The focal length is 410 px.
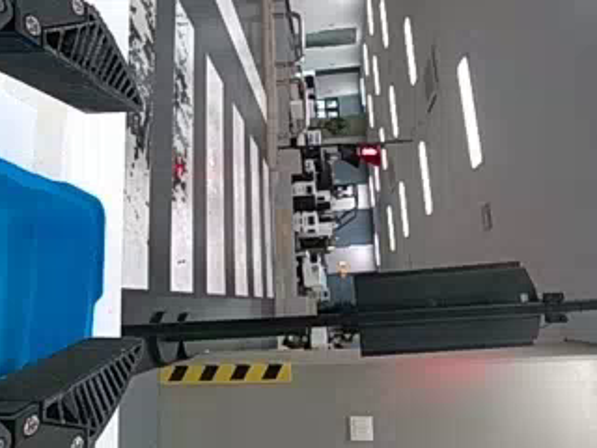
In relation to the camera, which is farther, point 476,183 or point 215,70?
point 476,183

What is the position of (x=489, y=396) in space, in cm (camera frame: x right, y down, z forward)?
(102.7, 93.0, 219.1)

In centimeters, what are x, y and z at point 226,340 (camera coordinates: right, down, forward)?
(-68.3, 110.5, 382.4)

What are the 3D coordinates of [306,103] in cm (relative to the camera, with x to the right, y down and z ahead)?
(16.2, -241.8, 812.4)

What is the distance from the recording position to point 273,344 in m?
6.17

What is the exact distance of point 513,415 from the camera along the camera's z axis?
7.093ft

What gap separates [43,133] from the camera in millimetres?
499

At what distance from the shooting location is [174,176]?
111.83 inches

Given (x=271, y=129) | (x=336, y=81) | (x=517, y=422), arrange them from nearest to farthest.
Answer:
(x=517, y=422) < (x=271, y=129) < (x=336, y=81)

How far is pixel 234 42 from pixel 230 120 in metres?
1.22

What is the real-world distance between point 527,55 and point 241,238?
327.7cm

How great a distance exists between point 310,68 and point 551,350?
282.23 inches

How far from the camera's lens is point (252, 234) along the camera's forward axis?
539.2 cm

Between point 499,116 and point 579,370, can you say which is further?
point 499,116

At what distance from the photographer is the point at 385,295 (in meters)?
1.68

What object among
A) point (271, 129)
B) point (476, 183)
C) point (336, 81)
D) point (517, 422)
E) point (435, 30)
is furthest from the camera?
point (336, 81)

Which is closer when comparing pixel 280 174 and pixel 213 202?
pixel 213 202

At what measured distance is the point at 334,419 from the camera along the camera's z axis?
7.375ft

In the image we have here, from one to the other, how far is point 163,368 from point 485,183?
3.62 m

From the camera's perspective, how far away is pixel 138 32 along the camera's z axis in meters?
2.43

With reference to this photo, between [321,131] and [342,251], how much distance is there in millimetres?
2527

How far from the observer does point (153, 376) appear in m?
2.31

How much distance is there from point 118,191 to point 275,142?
22.050ft
